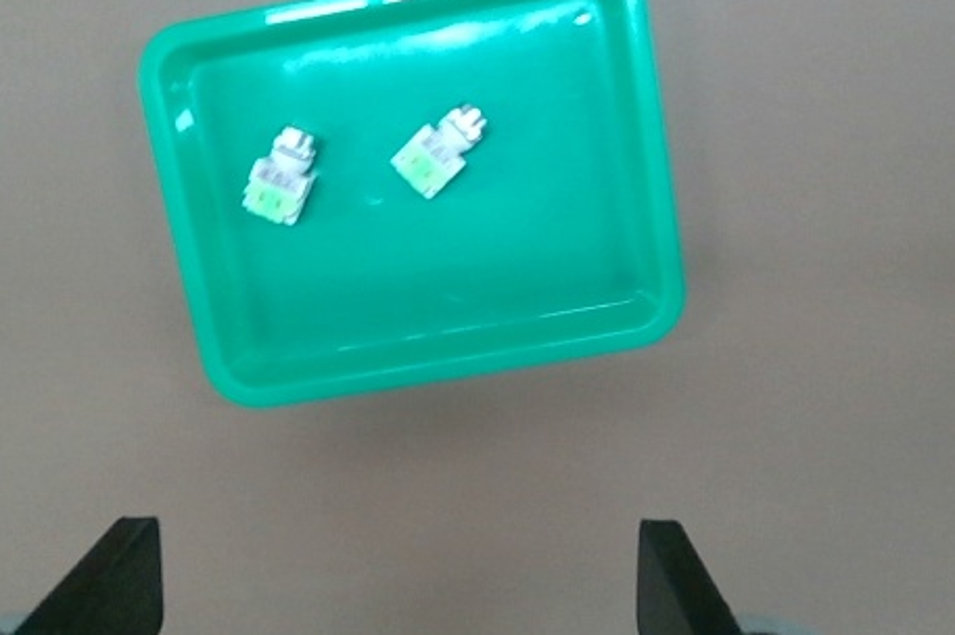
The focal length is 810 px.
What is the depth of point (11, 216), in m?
0.571
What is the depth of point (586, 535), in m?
0.611
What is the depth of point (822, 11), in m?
0.533
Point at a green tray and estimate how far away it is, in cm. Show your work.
Pixel: (542, 260)
Edges: (170, 224), (662, 138)
Size in pixels = √((662 - 170)² + (224 - 138)²) = 499 px
True size ≈ 32.7 cm
Distance = focal length · true size / size in pixels = 810 · 32.7 / 499 = 53.1 cm
